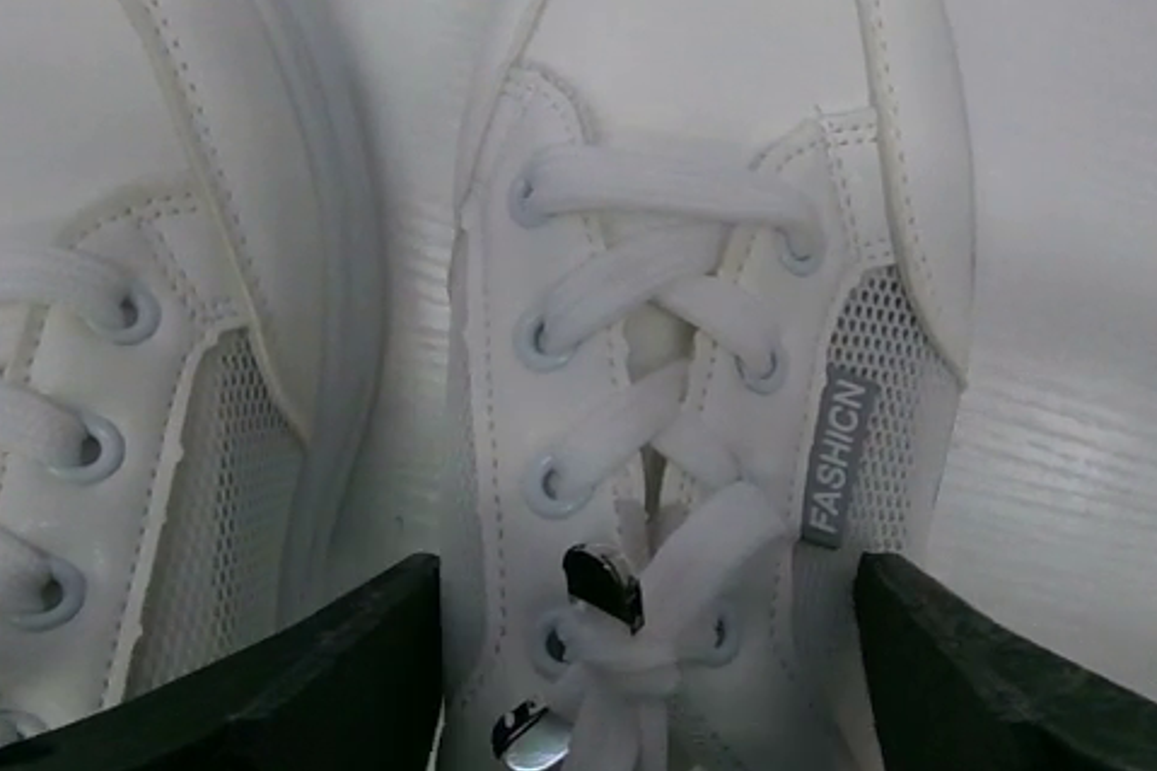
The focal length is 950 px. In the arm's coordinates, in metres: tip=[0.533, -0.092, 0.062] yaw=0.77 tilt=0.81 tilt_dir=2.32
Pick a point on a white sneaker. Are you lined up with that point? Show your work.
White sneaker: at (718, 136)
Where the gripper would land if lowered straight down: (653, 568)
Error right in the picture ~ 0.010 m
Error up in the picture ~ 0.065 m
Picture right, in the arm's axes = (cos(yaw), sin(yaw)) = (cos(0.77), sin(0.77)) = (0.718, 0.696)
Picture up, in the arm's axes = (-sin(yaw), cos(yaw)) = (-0.696, 0.718)
Move = error right * picture right + error up * picture up = 0.010 * (0.718, 0.696) + 0.065 * (-0.696, 0.718) = (-0.038, 0.054) m
New position = tip + move = (0.533, -0.092) + (-0.038, 0.054) = (0.495, -0.038) m
Length of the move = sqrt((-0.038)**2 + 0.054**2) = 0.066 m
Lined up (within 0.02 m)? 0.066 >= 0.02, so no
